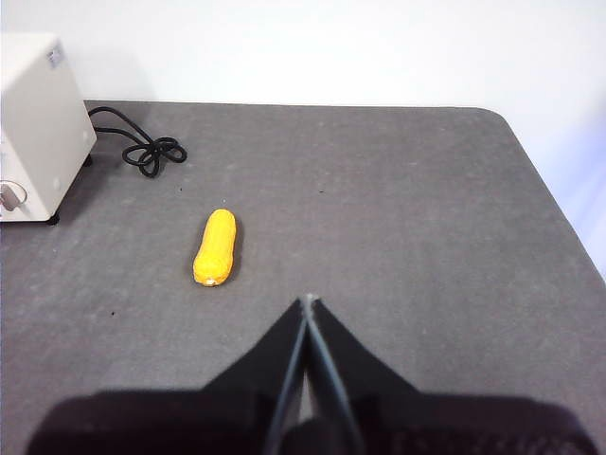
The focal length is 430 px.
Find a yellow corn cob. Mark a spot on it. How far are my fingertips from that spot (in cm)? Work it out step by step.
Where the fingertips would meet: pixel (310, 308), depth ≈ 13.4 cm
Yellow corn cob: pixel (216, 247), depth ≈ 53.5 cm
Ahead = object depth - fingertip depth = 53.5 - 13.4 = 40.1 cm
Right of the fingertips ≈ -11.8 cm
Down from the fingertips ≈ 0.2 cm
Straight-line distance = sqrt(ahead^2 + right^2 + down^2) = sqrt(40.1^2 + (-11.8)^2 + 0.2^2) = 41.8 cm
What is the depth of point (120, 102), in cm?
86.2
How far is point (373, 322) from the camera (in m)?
0.51
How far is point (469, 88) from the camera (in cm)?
86.2
